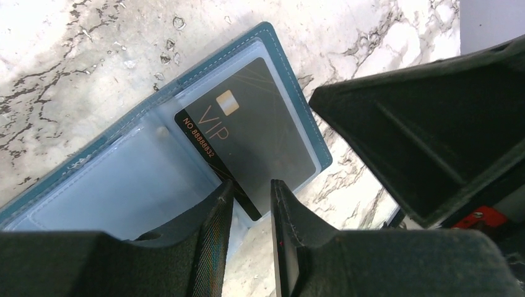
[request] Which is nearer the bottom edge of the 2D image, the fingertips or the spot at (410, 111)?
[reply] The fingertips.
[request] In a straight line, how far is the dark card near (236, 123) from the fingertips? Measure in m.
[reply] 0.04 m.
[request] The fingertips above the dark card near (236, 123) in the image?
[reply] No.
